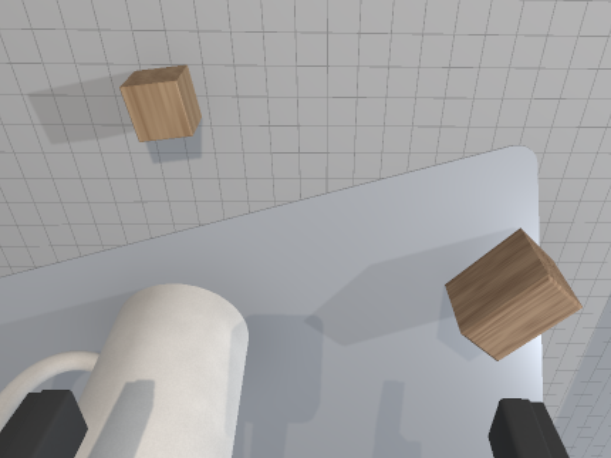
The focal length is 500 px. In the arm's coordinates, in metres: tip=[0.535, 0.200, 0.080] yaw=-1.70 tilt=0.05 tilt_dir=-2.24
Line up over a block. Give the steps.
Block: pixel (162, 103)
Where the gripper would land: (300, 164)
Error right in the image ≈ -0.049 m
Error up in the image ≈ 0.033 m
Image right, in the arm's axes = (cos(yaw), sin(yaw)) = (cos(-1.70), sin(-1.70)) = (-0.129, -0.992)
Image up, in the arm's axes = (-sin(yaw), cos(yaw)) = (0.992, -0.129)
Move = error right · image right + error up · image up = -0.049 · (-0.129, -0.992) + 0.033 · (0.992, -0.129) = (0.039, 0.044) m
Goal = tip + move = (0.535, 0.200) + (0.039, 0.044) = (0.574, 0.244) m
Length of the move = √(0.039² + 0.044²) = 0.059 m
Lined up to begin with (within 0.02 m)? 0.059 ≥ 0.02, so no
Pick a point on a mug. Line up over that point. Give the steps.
Mug: pixel (145, 423)
Where the gripper would land: (300, 164)
Error right in the image ≈ -0.059 m
Error up in the image ≈ -0.067 m
Image right, in the arm's axes = (cos(yaw), sin(yaw)) = (cos(-1.70), sin(-1.70)) = (-0.129, -0.992)
Image up, in the arm's axes = (-sin(yaw), cos(yaw)) = (0.992, -0.129)
Move = error right · image right + error up · image up = -0.059 · (-0.129, -0.992) + (-0.067) · (0.992, -0.129) = (-0.059, 0.067) m
Goal = tip + move = (0.535, 0.200) + (-0.059, 0.067) = (0.476, 0.267) m
Length of the move = √((-0.059)² + 0.067²) = 0.089 m
Lined up to begin with (within 0.02 m)? 0.089 ≥ 0.02, so no
